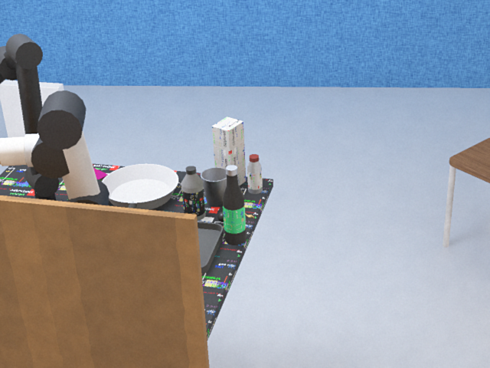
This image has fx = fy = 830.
### How far from the camera would you say the box at pixel <230, 146> is? A rough figure will do. Spell it out.
Two hundred forty-nine centimetres

### So how far away from us is the cup at pixel <214, 185> in this picture? A rough figure will do. Spell it out.
Two hundred forty-four centimetres

### Need the closer of the spot at pixel <181, 91> and the bottle at pixel <193, 194> to the camera.
The bottle at pixel <193, 194>

### What's the distance to the spot at pixel <148, 200> from the camera position? A rough figure will do. Spell it out.
Two hundred fifty-three centimetres

